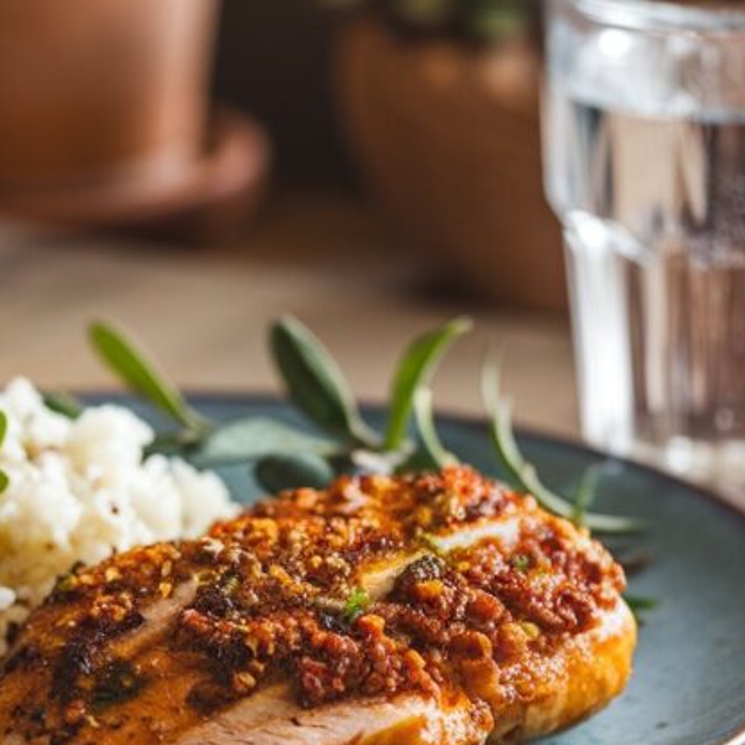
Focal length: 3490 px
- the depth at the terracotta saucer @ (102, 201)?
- 111.4 cm
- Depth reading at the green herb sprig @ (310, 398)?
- 75.9 cm
